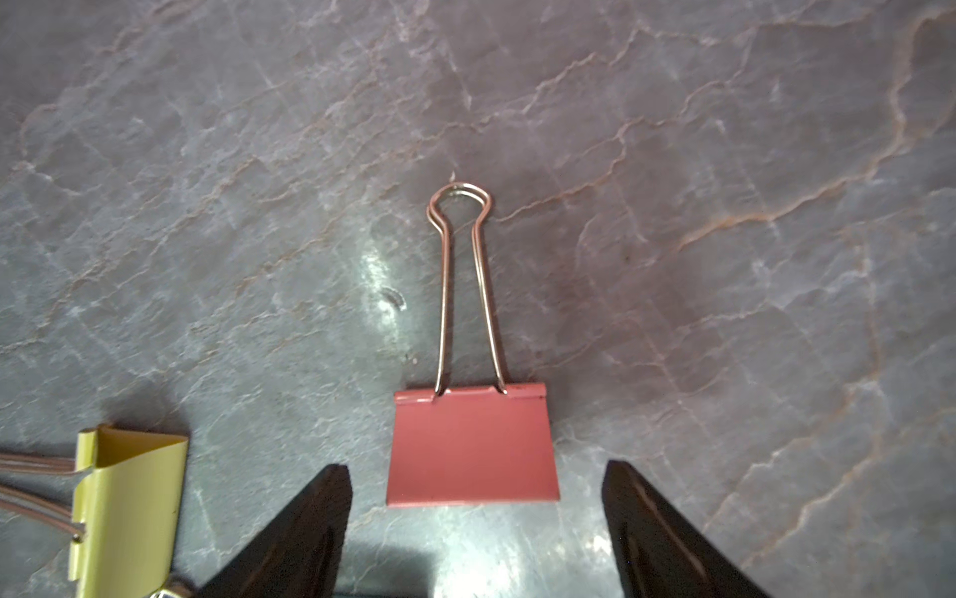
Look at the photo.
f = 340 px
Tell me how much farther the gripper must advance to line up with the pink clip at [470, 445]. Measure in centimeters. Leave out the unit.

1.1

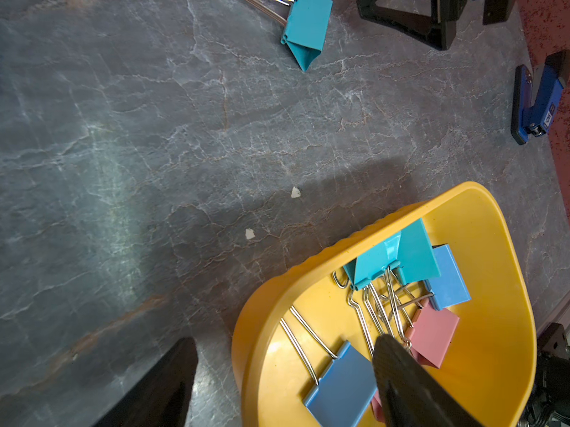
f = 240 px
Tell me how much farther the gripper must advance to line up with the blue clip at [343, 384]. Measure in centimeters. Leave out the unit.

3.5

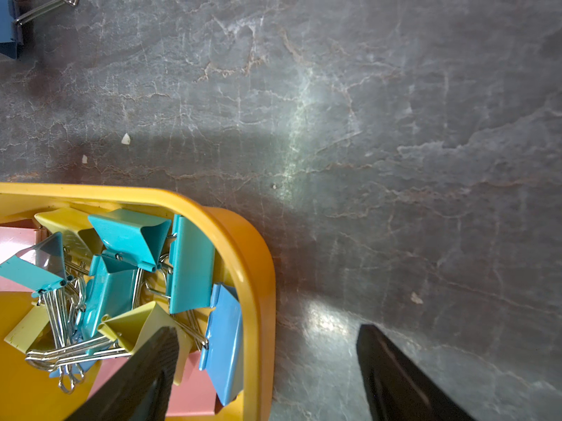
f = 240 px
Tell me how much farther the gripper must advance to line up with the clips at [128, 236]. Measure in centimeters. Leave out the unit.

6.1

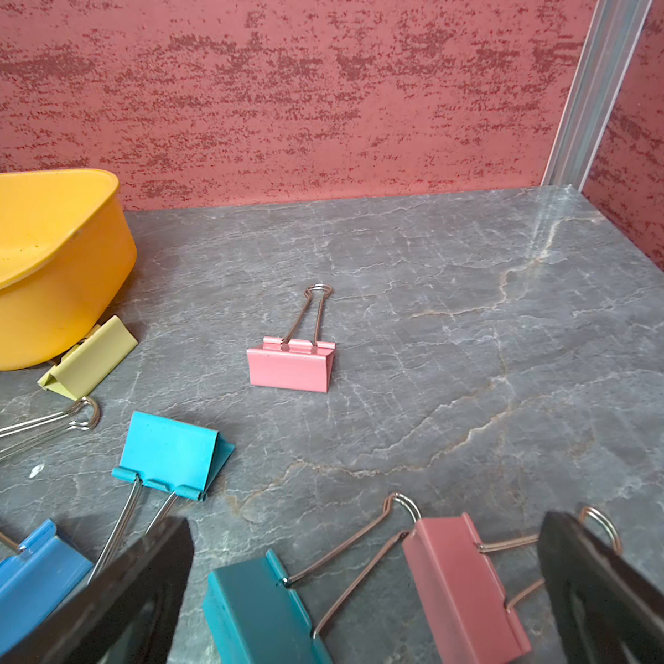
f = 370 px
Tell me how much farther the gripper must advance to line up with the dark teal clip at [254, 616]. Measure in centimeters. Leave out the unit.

1.9

